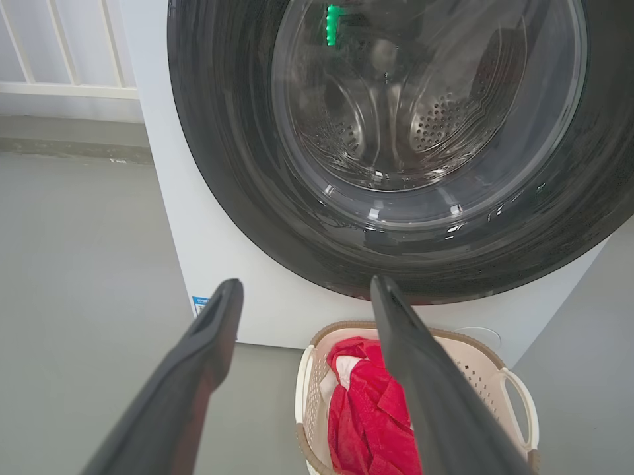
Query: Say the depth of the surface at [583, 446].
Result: Roughly 543 mm.
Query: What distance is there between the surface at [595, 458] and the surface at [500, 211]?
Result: They're about 508 mm apart.
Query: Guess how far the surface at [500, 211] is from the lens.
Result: I'd estimate 419 mm.
